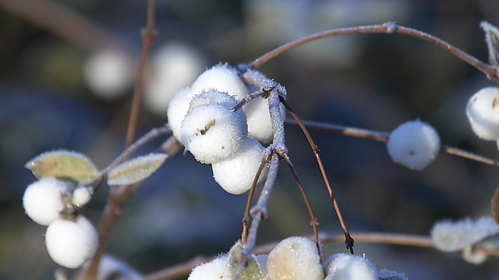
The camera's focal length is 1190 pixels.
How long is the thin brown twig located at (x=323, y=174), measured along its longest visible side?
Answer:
3.2 centimetres.
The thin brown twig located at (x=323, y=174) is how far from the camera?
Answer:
21.7 centimetres.
